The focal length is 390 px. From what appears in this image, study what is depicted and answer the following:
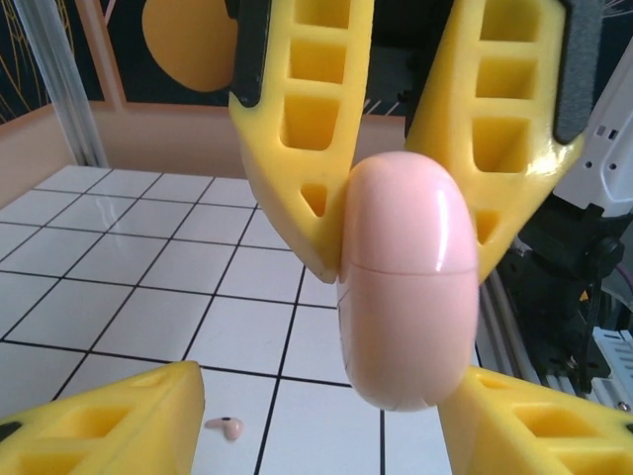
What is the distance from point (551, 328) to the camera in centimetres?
42.3

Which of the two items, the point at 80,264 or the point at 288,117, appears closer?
the point at 288,117

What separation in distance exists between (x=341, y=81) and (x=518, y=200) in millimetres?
42

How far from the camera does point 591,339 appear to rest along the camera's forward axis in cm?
40.8

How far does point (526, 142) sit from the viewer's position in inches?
2.91

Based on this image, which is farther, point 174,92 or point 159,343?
point 174,92

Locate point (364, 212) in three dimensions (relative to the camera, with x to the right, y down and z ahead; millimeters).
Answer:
(8, -4, 64)

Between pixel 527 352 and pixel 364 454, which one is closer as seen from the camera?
pixel 364 454

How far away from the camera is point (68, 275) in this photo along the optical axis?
49.4 cm

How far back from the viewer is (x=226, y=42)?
645 mm

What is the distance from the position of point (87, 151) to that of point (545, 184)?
0.87 metres

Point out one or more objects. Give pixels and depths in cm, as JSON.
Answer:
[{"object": "charging case", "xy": [406, 287], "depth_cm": 5.7}, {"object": "white table", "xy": [99, 277], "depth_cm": 49.2}]

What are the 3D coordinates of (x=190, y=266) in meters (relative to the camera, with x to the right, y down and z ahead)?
(-0.163, 0.035, 0.512)

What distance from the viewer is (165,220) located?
0.60 meters

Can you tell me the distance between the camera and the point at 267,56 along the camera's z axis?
0.245 feet

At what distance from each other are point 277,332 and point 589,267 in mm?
316

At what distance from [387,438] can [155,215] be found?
0.47 metres

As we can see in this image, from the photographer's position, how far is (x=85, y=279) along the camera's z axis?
1.606 feet
